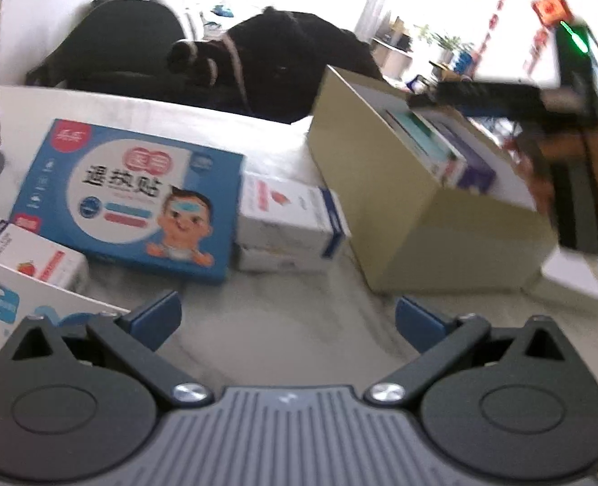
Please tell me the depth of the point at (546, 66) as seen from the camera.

That's 73 inches.

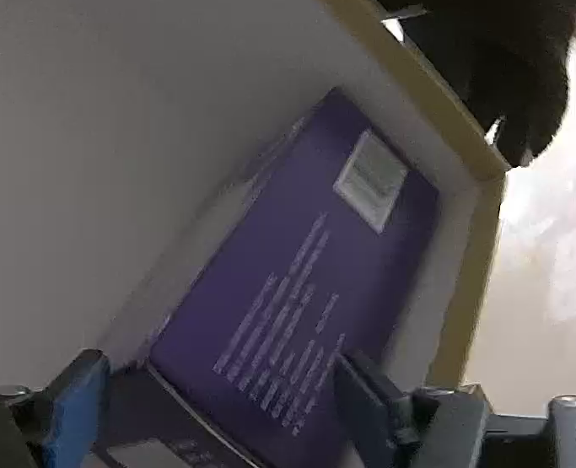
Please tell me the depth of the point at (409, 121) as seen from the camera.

That's 9 inches.

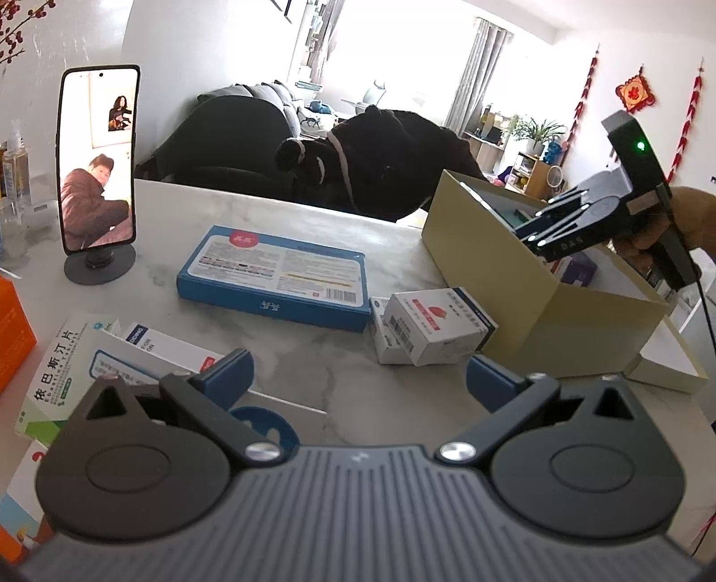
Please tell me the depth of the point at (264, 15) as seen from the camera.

That's 60 inches.

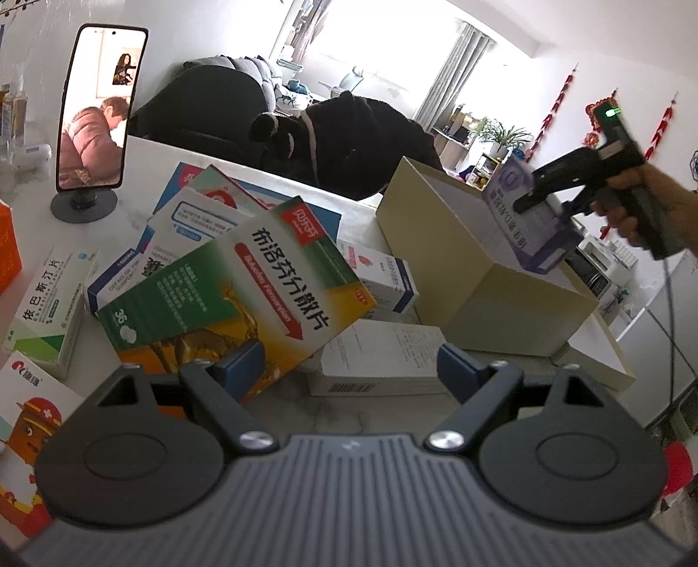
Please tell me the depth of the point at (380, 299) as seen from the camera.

That's 12 inches.

